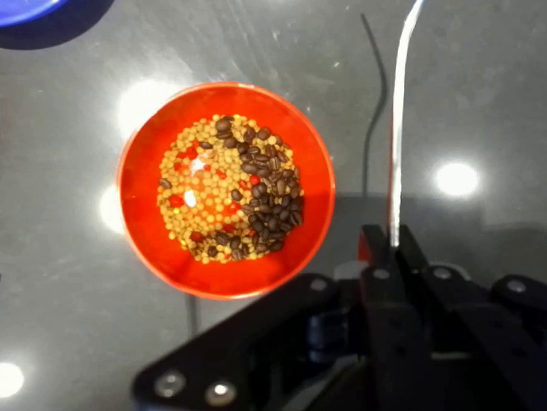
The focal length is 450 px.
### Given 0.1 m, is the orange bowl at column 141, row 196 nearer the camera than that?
Nope

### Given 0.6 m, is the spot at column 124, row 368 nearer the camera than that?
Yep

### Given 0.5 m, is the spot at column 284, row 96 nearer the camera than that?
Yep

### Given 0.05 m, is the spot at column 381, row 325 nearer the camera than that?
Nope

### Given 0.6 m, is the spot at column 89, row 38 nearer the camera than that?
Yep

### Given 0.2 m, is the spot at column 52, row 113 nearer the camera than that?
Nope

